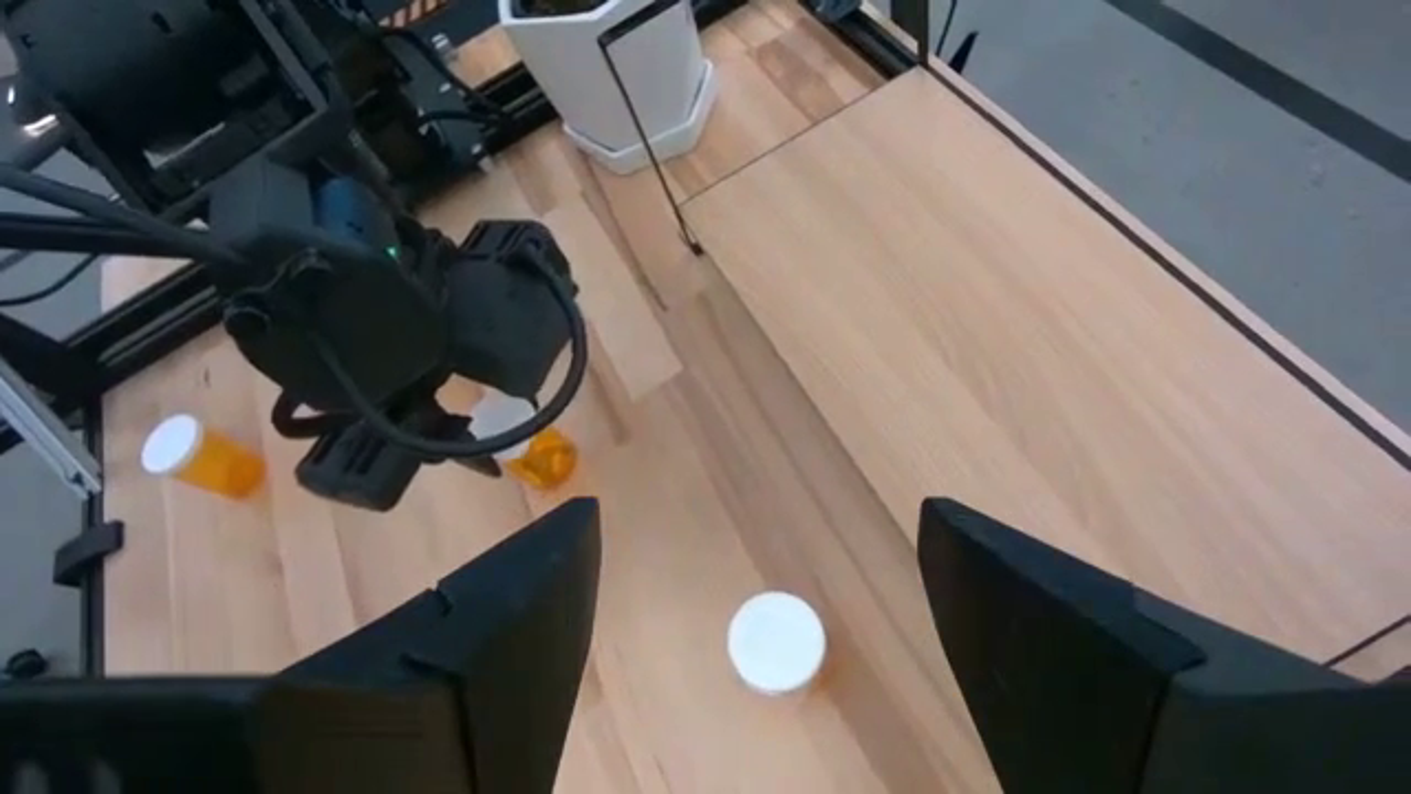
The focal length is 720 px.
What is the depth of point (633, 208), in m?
0.572
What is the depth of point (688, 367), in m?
0.490
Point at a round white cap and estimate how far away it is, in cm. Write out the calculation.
Location: (777, 640)
Edge pixels: (777, 592), (777, 693)
Size in pixels = 693 - 592 = 101 px
Physical size ~ 4.4 cm
Depth = focal length * physical size / size in pixels = 720 * 4.4 / 101 = 31.4 cm
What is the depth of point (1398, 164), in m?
1.295
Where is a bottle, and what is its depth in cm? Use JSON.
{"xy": [541, 459], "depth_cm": 45.3}
